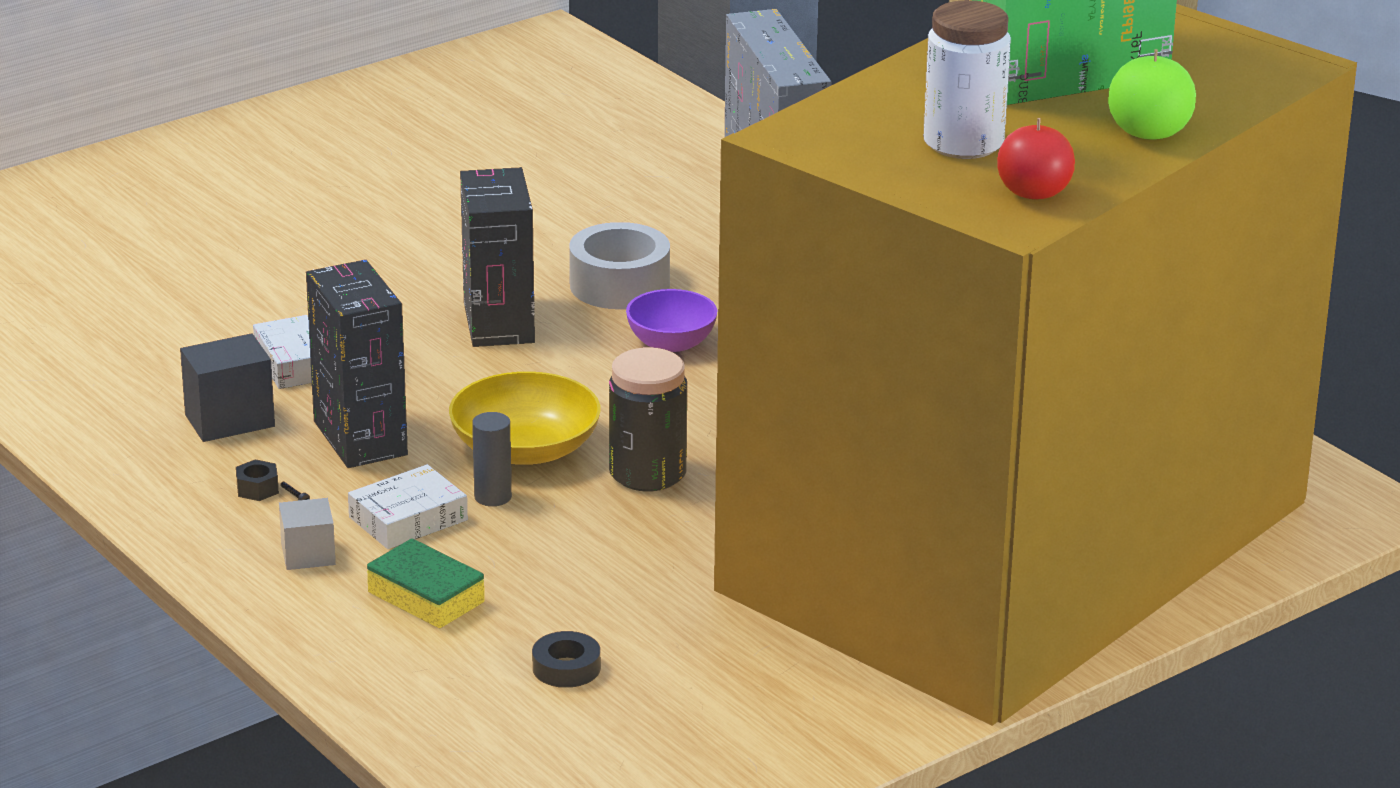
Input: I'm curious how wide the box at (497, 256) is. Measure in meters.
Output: 0.07 meters
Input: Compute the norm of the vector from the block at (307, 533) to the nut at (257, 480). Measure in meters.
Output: 0.13 meters
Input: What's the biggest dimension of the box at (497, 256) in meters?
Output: 0.18 meters
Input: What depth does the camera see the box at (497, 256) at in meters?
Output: 3.43 meters
